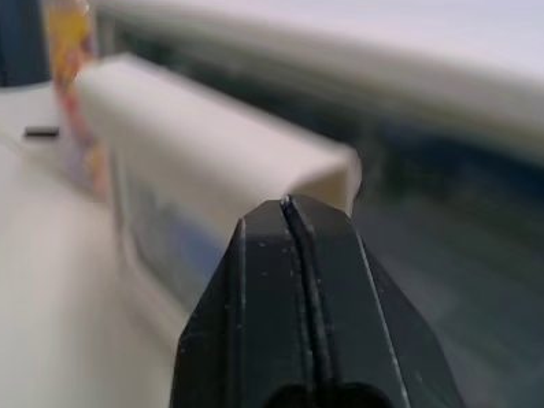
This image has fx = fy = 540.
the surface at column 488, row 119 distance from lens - 12.4 cm.
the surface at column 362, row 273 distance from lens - 7.1 cm.
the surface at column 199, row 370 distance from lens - 6.2 cm.
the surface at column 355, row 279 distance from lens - 6.9 cm.
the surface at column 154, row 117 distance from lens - 16.3 cm.
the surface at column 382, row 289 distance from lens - 6.9 cm.
